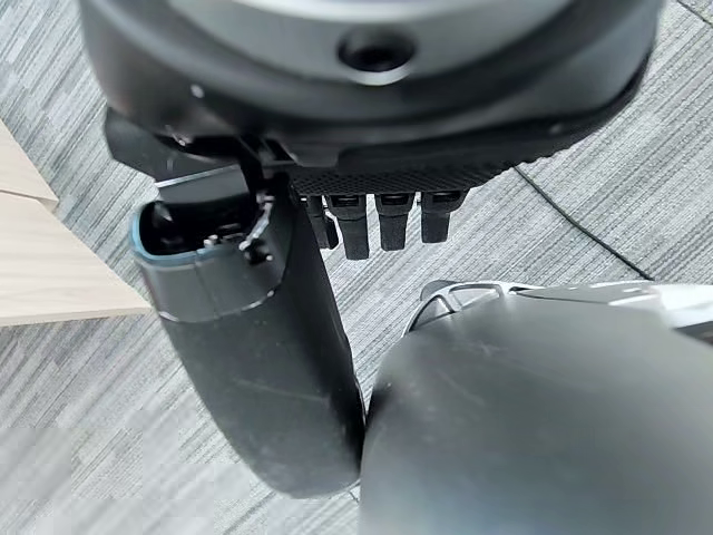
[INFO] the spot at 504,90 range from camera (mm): 49
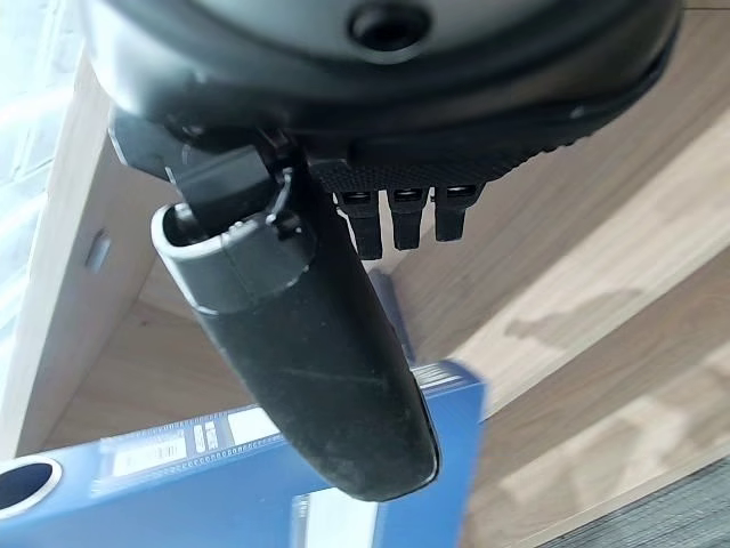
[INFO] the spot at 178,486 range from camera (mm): 135
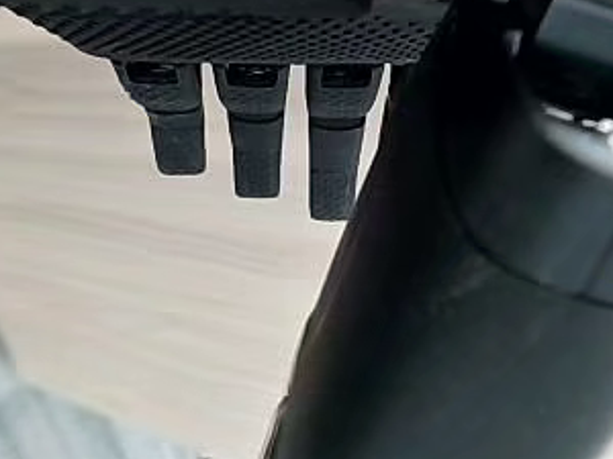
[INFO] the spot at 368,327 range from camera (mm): 68
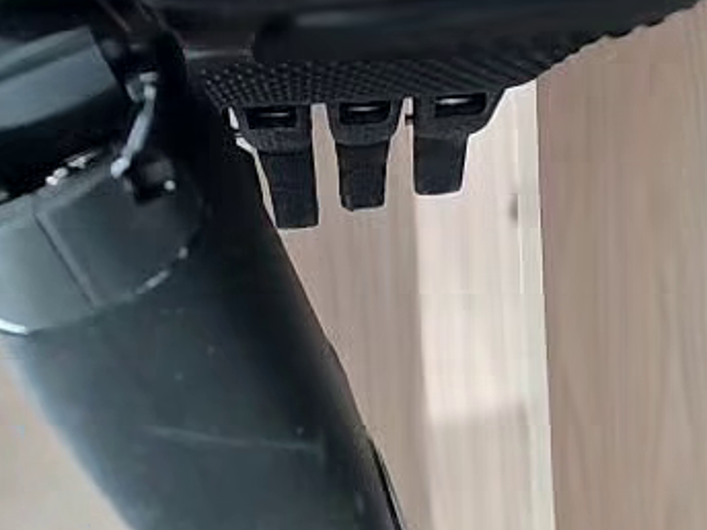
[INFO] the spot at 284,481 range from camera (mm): 68
